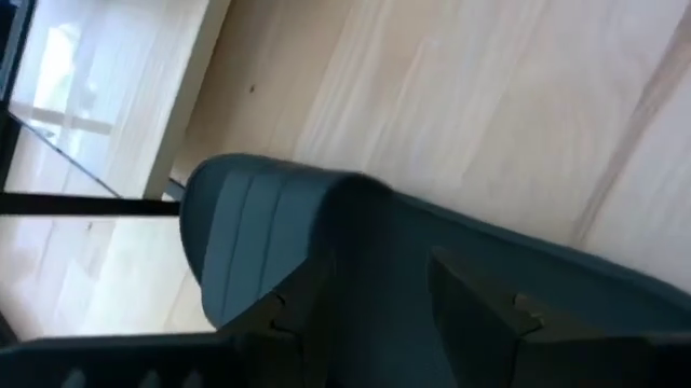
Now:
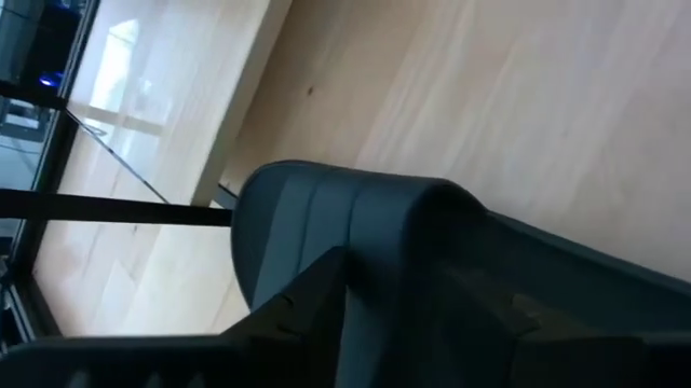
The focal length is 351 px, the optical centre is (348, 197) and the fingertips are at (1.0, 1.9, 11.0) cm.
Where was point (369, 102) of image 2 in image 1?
[304, 98]
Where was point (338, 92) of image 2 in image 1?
[277, 88]
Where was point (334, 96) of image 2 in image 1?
[273, 93]
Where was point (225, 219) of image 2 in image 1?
[174, 211]
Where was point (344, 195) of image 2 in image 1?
[273, 187]
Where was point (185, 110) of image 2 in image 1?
[133, 109]
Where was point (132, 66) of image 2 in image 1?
[76, 67]
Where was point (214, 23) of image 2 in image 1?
[157, 23]
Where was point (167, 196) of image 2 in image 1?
[120, 191]
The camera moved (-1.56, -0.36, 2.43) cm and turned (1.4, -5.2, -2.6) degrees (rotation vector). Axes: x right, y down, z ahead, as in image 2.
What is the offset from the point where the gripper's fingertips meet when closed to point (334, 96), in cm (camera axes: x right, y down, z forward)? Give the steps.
Same point in image 1: (273, 93)
Lens distortion: small
Without the rotation = (273, 93) rotated by (-1.4, 5.2, 2.6) degrees = (311, 101)
Parallax in x = 311 − 334 = -23 px
Pixels from centre = 311 − 348 = -37 px
Depth = (focal length × move right − pixels from centre × move ahead) ÷ parallax = (351 × (-1.56) − (-37) × 2.43) ÷ (-23) = (-547.56 − (-89.91)) ÷ (-23) = -457.65 ÷ (-23) = 19.9 cm
Right of the camera = (x − centre x) × depth ÷ focal length = (334 − 348) × 19.9 ÷ 351 = -0.8 cm
Down from the camera = (y − centre y) × depth ÷ focal length = (96 − 197) × 19.9 ÷ 351 = -5.7 cm
Offset = (right, down, depth) − fingertips = (-0.8, -5.7, 19.9) − (1.0, 1.9, 11.0) = (-1.8, -7.6, 8.9) cm
Would the fingertips close on that exact spot? no
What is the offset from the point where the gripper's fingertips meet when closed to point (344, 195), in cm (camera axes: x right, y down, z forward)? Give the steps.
Same point in image 1: (273, 187)
Lens distortion: small
Without the rotation = (273, 187) rotated by (-1.4, 5.2, 2.6) degrees = (306, 193)
Parallax in x = 306 − 344 = -38 px
Pixels from centre = 306 − 348 = -42 px
Depth = (focal length × move right − pixels from centre × move ahead) ÷ parallax = (351 × (-1.56) − (-42) × 2.43) ÷ (-38) = (-547.56 − (-102.06)) ÷ (-38) = -445.5 ÷ (-38) = 11.7 cm
Right of the camera = (x − centre x) × depth ÷ focal length = (344 − 348) × 11.7 ÷ 351 = -0.1 cm
Down from the camera = (y − centre y) × depth ÷ focal length = (195 − 197) × 11.7 ÷ 351 = -0.1 cm
Offset = (right, down, depth) − fingertips = (-0.1, -0.1, 11.7) − (1.0, 1.9, 11.0) = (-1.1, -2.0, 0.7) cm
Would the fingertips close on that exact spot? maybe
